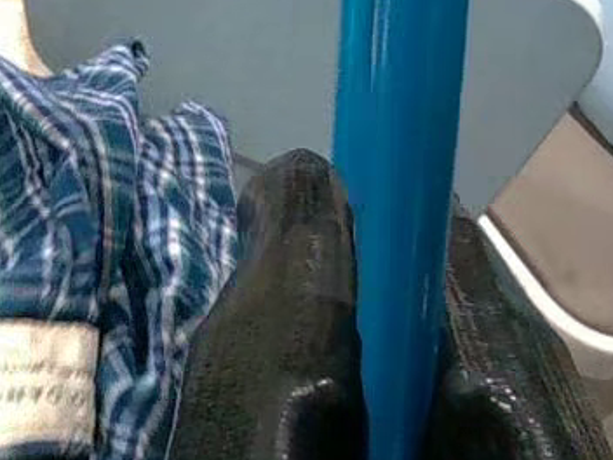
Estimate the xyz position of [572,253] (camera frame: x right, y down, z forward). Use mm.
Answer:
(206, 17, 561)

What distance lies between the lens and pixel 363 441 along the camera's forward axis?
0.063 m

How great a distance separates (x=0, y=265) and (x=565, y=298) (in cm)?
44.5

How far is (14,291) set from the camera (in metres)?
0.165

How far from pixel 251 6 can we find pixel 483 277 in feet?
1.243

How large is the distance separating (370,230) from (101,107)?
17.4 cm

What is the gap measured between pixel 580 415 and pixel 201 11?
0.415 meters

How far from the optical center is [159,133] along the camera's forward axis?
10.47 inches

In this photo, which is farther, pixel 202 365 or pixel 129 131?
pixel 129 131

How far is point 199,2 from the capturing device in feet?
1.418

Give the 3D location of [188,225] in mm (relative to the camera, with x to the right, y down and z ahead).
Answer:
(-35, -2, 212)

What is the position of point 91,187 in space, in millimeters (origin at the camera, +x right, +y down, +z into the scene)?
(-58, -12, 192)

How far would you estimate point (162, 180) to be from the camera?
0.220m

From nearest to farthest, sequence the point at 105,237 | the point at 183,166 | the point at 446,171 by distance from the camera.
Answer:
the point at 446,171
the point at 105,237
the point at 183,166

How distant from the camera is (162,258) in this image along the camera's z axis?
7.63 inches

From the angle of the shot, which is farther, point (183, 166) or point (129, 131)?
point (183, 166)

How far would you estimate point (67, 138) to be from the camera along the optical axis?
19.6cm

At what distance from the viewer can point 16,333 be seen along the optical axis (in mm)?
161

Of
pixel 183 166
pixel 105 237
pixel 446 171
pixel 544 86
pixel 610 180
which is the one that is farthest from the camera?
pixel 610 180

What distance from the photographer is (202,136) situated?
0.940 feet
